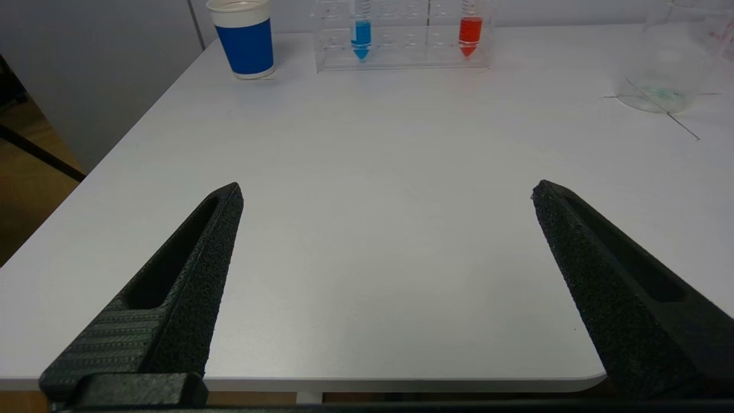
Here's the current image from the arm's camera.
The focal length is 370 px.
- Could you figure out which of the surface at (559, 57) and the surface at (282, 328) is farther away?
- The surface at (559, 57).
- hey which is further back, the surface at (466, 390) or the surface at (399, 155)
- The surface at (399, 155).
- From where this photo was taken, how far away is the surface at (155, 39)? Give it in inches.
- 28.2 in.
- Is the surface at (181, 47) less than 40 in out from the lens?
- Yes.
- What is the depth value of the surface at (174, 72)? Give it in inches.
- 30.0 in.
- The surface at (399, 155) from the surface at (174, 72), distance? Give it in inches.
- 24.7 in.
